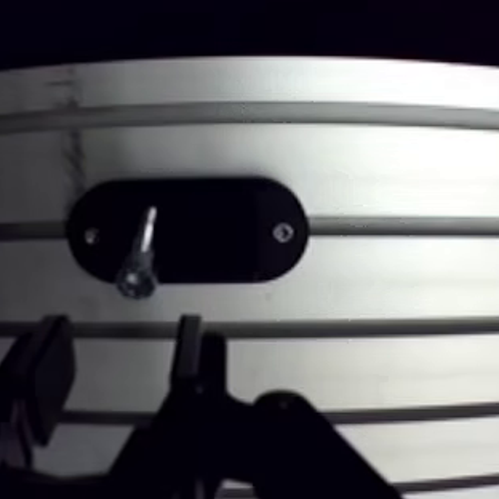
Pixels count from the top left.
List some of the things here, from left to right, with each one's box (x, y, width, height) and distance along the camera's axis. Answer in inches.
- black oval plate: [67, 178, 242, 105], 10.0 in
- metal bolt: [117, 206, 40, 93], 8.8 in

